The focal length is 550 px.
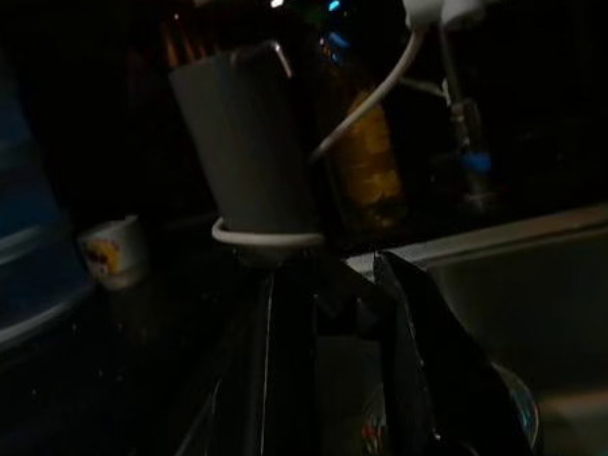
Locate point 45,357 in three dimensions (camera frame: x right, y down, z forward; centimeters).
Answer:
(-25.5, 12.6, 54.1)

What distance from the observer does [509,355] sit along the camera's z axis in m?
0.566

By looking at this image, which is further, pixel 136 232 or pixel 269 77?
pixel 136 232

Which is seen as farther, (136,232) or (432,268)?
(136,232)

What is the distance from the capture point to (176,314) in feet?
1.804

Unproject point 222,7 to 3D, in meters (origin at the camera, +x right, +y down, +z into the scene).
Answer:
(-0.097, -0.264, 0.631)

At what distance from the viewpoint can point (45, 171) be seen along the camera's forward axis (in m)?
0.729

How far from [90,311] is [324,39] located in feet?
1.369

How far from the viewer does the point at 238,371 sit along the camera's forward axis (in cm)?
7.2

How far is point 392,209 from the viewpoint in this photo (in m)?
0.626

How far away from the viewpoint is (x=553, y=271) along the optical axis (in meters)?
0.535

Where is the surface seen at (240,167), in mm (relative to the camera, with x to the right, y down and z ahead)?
(-68, -66, 578)

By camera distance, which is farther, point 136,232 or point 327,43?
point 136,232

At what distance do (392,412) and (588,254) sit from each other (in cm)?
50.8

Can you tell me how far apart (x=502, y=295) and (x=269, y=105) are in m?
0.307

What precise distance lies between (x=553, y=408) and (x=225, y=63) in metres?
0.474

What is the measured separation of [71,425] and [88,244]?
34.9cm

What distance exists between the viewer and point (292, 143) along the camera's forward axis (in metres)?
0.589

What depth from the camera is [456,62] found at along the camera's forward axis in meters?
0.548

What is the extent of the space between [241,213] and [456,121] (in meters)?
0.250

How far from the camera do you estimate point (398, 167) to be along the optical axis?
0.643 meters
